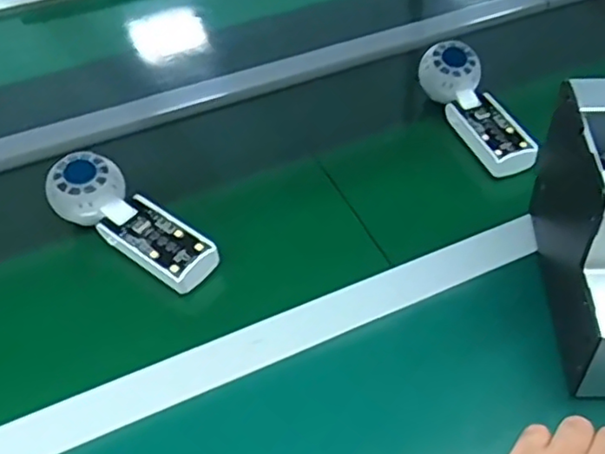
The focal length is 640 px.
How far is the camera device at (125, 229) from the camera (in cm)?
54.1
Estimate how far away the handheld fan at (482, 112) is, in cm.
64.6
